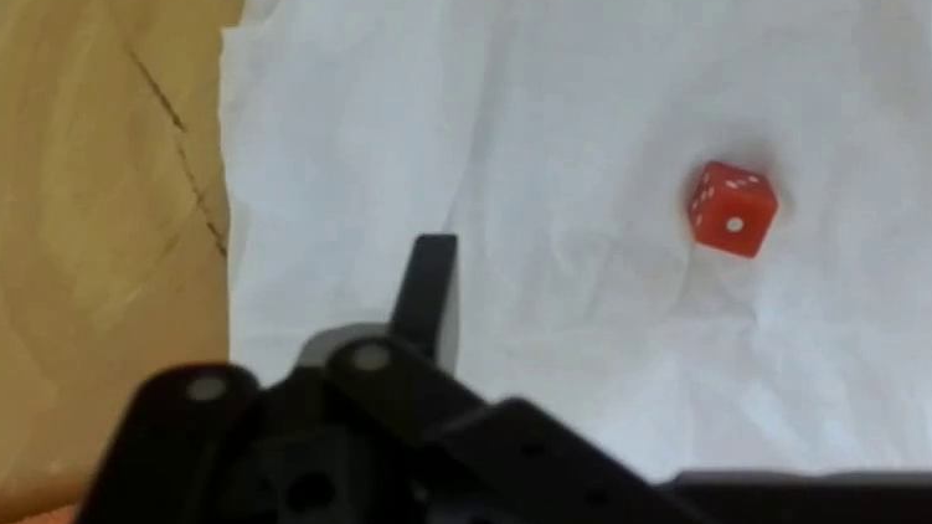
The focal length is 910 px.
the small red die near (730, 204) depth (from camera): 20.4 centimetres
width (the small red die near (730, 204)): 1.8 centimetres
